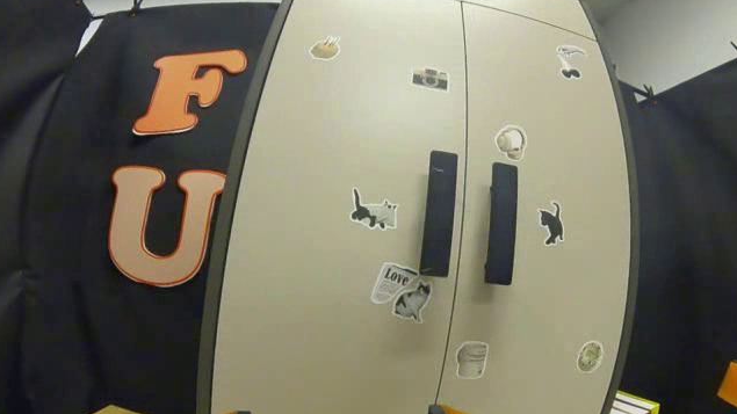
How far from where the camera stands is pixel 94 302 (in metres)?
0.723

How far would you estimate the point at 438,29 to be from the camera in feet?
1.549

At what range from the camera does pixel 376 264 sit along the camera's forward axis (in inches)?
15.19

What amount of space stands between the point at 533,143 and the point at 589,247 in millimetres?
163

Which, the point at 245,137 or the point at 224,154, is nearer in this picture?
the point at 245,137

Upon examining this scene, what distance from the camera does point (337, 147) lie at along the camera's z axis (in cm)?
41.5

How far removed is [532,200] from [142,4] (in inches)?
60.37

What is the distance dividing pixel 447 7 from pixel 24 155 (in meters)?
0.997

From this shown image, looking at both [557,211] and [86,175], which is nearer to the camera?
[557,211]

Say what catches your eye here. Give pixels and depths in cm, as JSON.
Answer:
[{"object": "beige shoe cabinet", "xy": [411, 263], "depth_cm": 38.7}]

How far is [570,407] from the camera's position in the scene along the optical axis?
13.92 inches

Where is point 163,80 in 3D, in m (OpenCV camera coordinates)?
(-0.553, -0.414, 0.861)

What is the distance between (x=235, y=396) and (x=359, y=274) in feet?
0.698

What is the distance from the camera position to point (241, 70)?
889 millimetres

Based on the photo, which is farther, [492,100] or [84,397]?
[84,397]

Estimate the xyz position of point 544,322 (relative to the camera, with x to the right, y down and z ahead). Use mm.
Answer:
(210, 148, 380)

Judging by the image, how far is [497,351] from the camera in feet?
1.216

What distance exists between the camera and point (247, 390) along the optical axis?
0.347 meters
